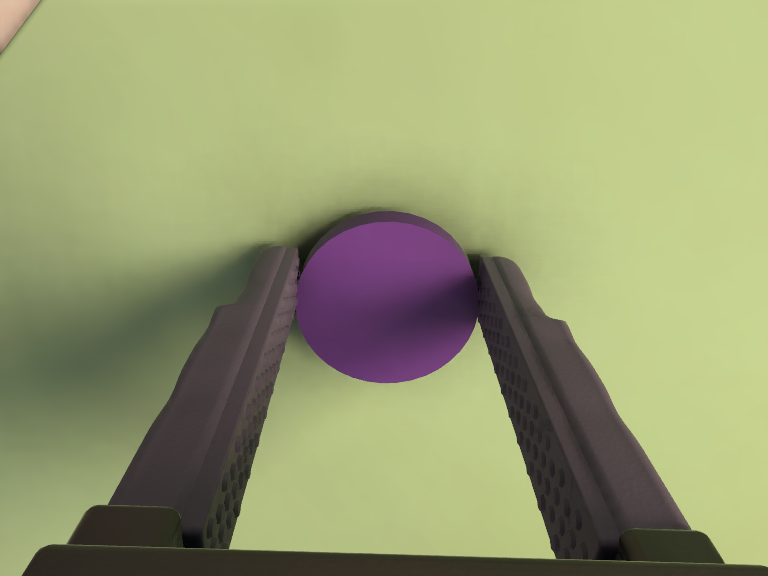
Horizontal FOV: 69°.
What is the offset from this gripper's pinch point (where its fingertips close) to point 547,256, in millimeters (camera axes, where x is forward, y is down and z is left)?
(4, -7, -50)

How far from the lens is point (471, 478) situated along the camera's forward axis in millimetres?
214

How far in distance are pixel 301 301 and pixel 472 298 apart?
0.050m

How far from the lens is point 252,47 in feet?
0.476

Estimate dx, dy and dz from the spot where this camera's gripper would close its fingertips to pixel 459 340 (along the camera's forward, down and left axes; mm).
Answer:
(0, 19, -22)

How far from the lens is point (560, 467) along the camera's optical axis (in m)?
0.092

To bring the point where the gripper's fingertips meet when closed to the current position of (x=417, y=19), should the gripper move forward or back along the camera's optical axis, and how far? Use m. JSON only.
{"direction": "back", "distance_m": 0.026}

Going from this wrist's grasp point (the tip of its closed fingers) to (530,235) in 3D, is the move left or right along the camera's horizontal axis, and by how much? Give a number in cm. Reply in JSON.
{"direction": "right", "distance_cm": 4.4}

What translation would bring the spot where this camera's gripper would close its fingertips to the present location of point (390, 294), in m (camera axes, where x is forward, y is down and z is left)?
(-0.007, 0.005, -0.001)

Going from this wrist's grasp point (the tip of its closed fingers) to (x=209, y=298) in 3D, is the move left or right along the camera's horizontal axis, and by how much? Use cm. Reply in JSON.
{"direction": "left", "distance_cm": 5.7}

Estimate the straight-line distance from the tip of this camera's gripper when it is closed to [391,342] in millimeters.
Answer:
20

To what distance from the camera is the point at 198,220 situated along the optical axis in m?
0.166

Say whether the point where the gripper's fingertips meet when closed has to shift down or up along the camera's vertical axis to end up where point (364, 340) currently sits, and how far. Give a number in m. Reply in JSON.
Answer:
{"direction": "down", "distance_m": 0.019}

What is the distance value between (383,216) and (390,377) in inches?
2.04

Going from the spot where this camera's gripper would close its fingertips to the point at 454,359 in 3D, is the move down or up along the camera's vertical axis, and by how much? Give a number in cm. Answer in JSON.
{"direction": "down", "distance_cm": 2.8}

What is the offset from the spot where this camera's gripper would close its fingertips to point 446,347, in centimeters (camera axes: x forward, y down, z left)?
(0.1, 2.2, -1.8)

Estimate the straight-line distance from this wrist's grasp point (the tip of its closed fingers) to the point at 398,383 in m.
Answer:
0.045

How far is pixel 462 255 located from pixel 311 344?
53 mm

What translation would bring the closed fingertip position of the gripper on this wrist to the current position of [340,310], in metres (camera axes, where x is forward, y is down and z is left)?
(-0.005, 0.010, 0.014)

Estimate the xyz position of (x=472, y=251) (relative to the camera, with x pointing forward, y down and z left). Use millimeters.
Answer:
(172, -11, -27)
